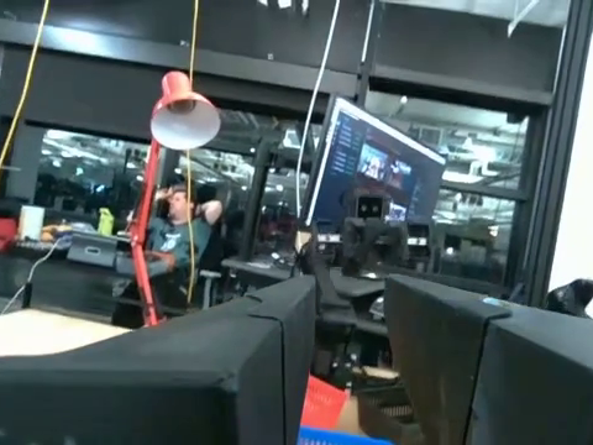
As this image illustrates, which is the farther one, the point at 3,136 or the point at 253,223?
the point at 3,136

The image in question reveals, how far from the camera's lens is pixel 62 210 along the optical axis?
2.894 metres

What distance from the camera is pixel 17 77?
289.6 centimetres

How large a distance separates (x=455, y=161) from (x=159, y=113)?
7.816 feet

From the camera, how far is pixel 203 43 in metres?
2.776

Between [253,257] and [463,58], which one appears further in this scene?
[463,58]

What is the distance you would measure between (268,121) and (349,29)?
2.754 ft

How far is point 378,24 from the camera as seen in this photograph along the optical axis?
8.853 ft

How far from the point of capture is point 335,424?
1.892 ft

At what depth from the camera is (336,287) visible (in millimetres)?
703

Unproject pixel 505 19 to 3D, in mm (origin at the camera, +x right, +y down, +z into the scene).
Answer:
(1396, -1355, 2597)

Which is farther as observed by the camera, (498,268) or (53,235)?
(498,268)

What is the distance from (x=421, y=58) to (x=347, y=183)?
2013 mm

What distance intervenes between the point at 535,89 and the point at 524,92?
75mm

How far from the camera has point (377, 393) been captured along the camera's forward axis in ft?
2.283

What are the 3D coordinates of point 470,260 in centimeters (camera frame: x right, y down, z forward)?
(119.5, 26.0, 269.5)

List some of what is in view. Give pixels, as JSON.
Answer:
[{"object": "person", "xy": [177, 223]}]

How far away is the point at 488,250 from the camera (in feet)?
8.784
